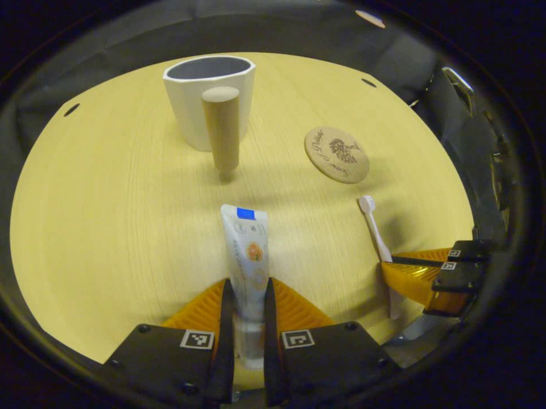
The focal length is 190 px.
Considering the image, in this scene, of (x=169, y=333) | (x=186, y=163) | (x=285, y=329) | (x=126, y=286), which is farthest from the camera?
(x=186, y=163)

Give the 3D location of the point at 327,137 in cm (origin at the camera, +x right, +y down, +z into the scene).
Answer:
(7.8, -10.5, 23.2)

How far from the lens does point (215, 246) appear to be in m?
0.156

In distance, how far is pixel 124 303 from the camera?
0.111 meters

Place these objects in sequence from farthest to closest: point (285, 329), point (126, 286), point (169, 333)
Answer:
point (126, 286) > point (285, 329) > point (169, 333)

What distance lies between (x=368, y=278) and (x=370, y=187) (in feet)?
0.430

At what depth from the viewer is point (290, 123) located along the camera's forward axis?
230 mm

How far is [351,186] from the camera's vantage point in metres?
0.213

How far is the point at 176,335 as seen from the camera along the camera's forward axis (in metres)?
0.053

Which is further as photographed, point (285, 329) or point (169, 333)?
point (285, 329)

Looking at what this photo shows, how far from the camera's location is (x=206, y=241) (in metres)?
0.156

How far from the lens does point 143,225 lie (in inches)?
5.73

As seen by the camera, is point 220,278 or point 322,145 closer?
point 220,278

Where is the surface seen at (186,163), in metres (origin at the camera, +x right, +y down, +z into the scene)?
(-0.094, -0.052, 0.180)

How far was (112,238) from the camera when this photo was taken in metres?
0.132

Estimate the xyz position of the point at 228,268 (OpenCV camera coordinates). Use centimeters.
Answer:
(-3.9, 6.6, 15.1)

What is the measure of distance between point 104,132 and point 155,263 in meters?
0.250

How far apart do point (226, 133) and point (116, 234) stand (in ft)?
0.523

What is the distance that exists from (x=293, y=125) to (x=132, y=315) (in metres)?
0.327

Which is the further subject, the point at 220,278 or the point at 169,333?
the point at 220,278

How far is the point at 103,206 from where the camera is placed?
13.9cm

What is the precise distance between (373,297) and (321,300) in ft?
0.258

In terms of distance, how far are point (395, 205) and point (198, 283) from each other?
0.268m
